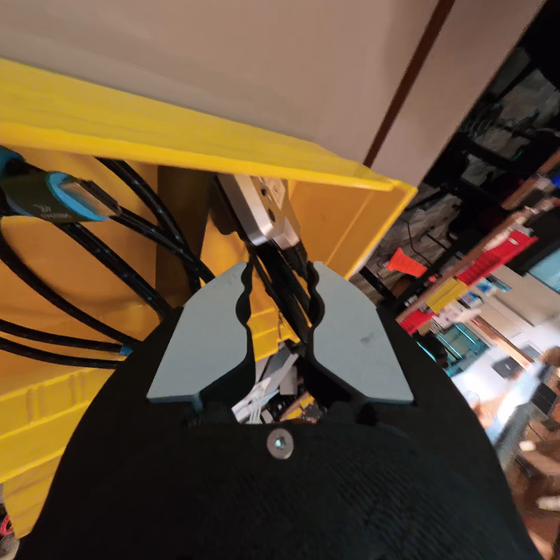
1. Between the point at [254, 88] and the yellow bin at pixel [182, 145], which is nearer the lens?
The yellow bin at pixel [182, 145].
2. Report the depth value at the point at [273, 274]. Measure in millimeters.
137 mm.
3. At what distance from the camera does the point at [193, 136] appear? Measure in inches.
3.5 in.
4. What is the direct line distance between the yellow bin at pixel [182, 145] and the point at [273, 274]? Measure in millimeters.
79 mm.
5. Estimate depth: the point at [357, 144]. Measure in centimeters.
25.0 cm.
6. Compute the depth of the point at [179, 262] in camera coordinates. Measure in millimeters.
159 mm.
